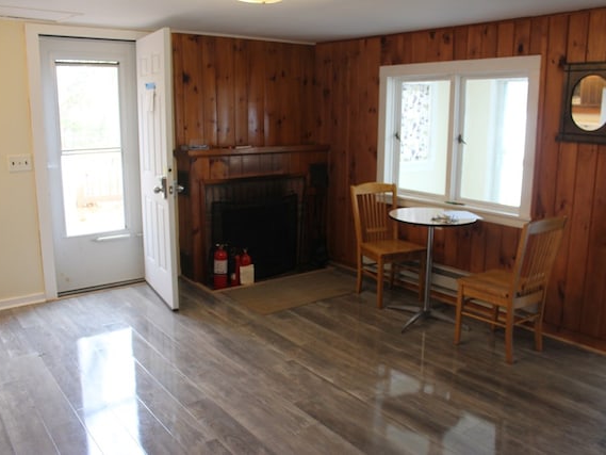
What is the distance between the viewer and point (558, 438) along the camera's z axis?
9.06 ft

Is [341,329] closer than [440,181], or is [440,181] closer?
[341,329]

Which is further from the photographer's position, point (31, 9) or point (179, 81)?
point (179, 81)

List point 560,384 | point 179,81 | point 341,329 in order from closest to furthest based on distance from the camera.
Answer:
1. point 560,384
2. point 341,329
3. point 179,81

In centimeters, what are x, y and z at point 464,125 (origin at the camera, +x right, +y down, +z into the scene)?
(128, -81, 453)

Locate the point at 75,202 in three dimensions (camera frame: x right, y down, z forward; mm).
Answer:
(-1878, -202, 4710)

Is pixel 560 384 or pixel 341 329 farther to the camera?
pixel 341 329

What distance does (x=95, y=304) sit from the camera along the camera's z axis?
452cm

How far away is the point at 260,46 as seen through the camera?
17.2ft

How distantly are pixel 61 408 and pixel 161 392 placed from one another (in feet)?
1.68

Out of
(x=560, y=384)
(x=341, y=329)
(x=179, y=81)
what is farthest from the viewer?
(x=179, y=81)

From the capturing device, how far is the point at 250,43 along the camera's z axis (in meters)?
5.17

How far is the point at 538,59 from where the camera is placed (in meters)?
3.84

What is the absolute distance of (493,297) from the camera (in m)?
3.61

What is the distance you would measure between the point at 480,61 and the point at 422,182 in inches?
51.4

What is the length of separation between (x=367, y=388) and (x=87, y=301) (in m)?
2.51

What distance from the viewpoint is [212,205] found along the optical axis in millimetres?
5003

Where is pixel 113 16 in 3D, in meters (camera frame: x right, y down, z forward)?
(-1.31, -1.46, 3.96)

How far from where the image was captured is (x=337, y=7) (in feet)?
11.7

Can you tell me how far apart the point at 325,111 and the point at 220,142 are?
3.72ft

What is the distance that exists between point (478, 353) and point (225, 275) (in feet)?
7.46

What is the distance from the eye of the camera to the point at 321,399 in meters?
3.11

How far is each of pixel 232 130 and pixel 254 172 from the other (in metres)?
0.42
